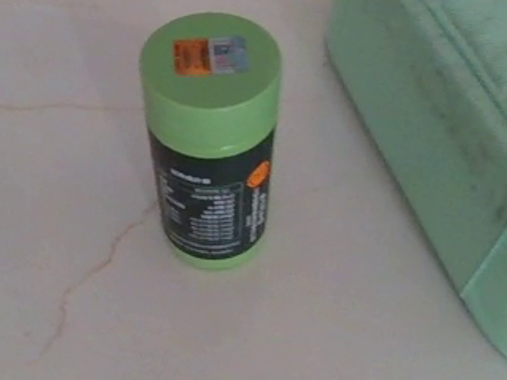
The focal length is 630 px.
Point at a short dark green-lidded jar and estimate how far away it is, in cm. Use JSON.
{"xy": [213, 143], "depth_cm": 21.5}
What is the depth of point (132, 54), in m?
0.37
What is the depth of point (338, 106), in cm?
34.6
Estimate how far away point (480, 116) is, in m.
0.23
